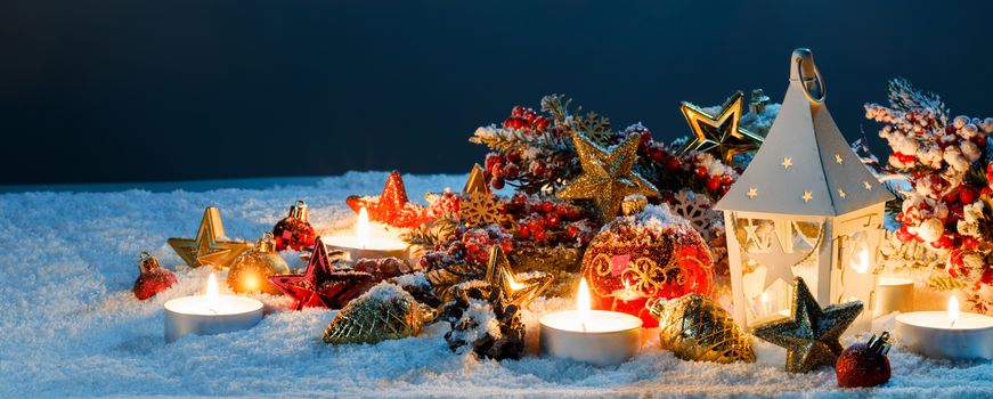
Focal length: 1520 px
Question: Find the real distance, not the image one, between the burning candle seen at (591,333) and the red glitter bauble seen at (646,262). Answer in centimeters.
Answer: About 5.6cm, straight-line.

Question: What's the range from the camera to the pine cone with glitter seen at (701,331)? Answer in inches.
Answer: It's 23.0in away.

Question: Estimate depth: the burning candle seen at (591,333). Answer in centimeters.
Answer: Roughly 58.4cm from the viewpoint.

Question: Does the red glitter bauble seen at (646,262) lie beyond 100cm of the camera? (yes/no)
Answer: no

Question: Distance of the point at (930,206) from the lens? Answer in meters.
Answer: The camera is 0.640m from the point at (930,206).

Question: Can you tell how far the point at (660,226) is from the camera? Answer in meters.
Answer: 0.628m from the camera.

